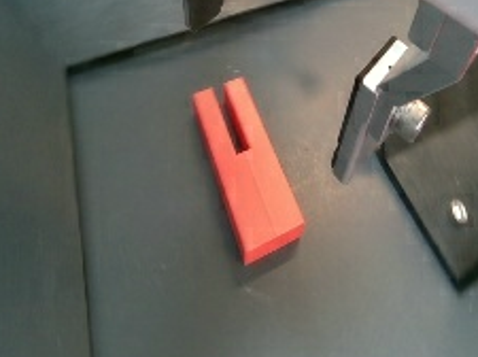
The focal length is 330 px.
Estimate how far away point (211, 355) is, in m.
0.18
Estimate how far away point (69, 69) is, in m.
0.26
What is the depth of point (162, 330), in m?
0.18
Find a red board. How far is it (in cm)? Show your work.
Pixel: (264, 215)
Edge pixels: (217, 179), (277, 159)
Size in pixels = √((277 - 217)² + (179 - 159)²) = 63 px
Physical size ≈ 4.1 cm
Depth = focal length × physical size / size in pixels = 330 × 4.1 / 63 = 21.5 cm
